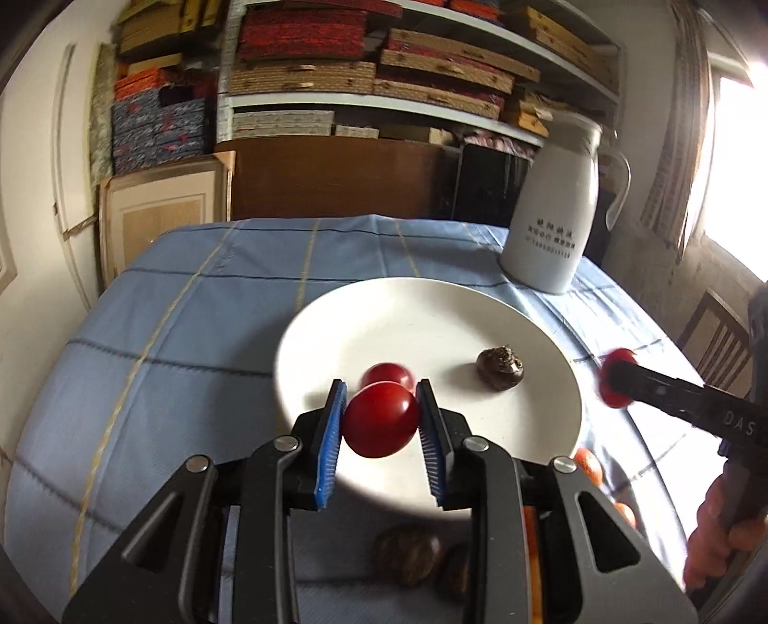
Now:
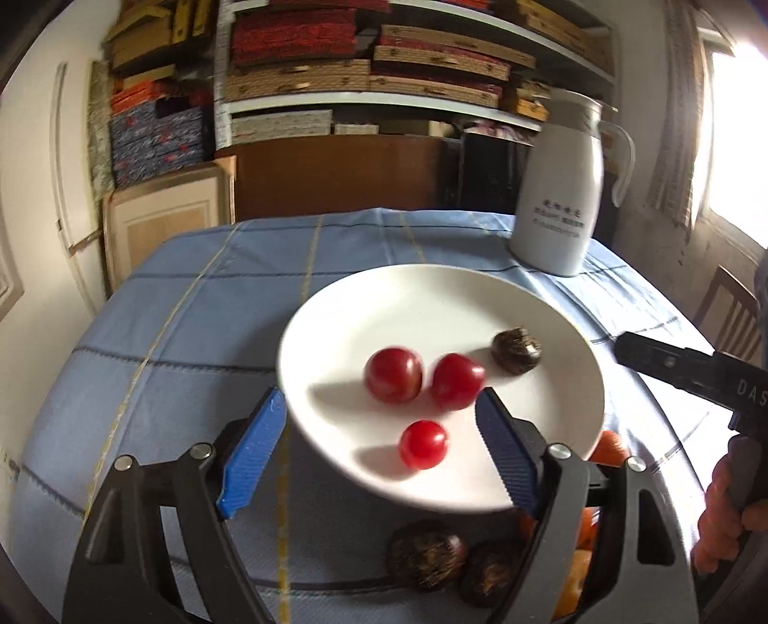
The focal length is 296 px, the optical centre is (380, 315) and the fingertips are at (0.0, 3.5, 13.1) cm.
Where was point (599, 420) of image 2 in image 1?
[574, 437]
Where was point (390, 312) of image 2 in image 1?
[383, 323]
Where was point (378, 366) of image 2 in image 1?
[374, 379]
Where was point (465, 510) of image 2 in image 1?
[445, 516]
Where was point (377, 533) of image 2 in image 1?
[363, 534]
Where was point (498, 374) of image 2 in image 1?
[481, 390]
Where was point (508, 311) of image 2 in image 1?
[495, 329]
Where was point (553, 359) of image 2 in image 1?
[535, 377]
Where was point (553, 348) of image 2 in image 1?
[536, 366]
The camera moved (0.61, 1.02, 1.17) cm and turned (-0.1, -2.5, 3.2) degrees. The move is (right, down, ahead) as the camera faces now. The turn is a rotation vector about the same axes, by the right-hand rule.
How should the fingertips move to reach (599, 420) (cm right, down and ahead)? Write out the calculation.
In image 1: (574, 437)
Lens distortion: too large to triangulate
Depth ≈ 14.9 cm
Right of the camera ≈ 14.8 cm
Down from the camera ≈ 7.0 cm
Offset = (right, down, depth) - fingertips = (14.8, 7.0, 14.9) - (0.0, 3.5, 13.1) = (14.8, 3.5, 1.8) cm
Is that point where the fingertips would close? no
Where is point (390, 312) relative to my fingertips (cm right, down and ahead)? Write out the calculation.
In image 1: (383, 323)
Lens distortion: small
Without the rotation = (383, 323) rotated by (0.1, 2.5, -3.2) degrees = (396, 322)
Shift in y = 322 - 312 = 10 px
Pixels from centre = 322 - 315 = 7 px
Depth = (focal length * move down - pixels from centre * move ahead) / shift = (296 * 1.02 - 7 * 1.17) / 10 = (301.92 - 8.19) / 10 = 293.73 / 10 = 29.4 cm
Right of the camera = (x - centre x) * depth / focal length = (390 - 380) * 29.4 / 296 = 1.0 cm
Down from the camera = (y - centre y) * depth / focal length = (312 - 315) * 29.4 / 296 = -0.3 cm
Offset = (right, down, depth) - fingertips = (1.0, -0.3, 29.4) - (0.0, 3.5, 13.1) = (1.0, -3.8, 16.3) cm
Is that point where the fingertips would close? no
